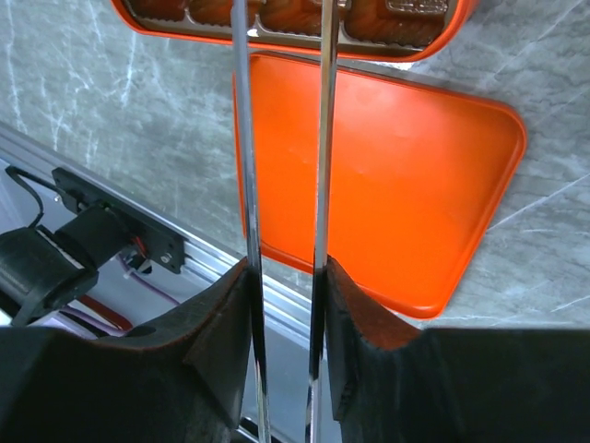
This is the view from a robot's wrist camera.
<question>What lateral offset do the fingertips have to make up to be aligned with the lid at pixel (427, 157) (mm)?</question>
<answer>right 82</answer>
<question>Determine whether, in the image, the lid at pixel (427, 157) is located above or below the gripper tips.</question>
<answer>above</answer>
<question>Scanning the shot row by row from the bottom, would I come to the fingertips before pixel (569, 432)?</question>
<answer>no</answer>
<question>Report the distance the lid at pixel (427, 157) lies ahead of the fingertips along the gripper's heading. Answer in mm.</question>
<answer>93</answer>
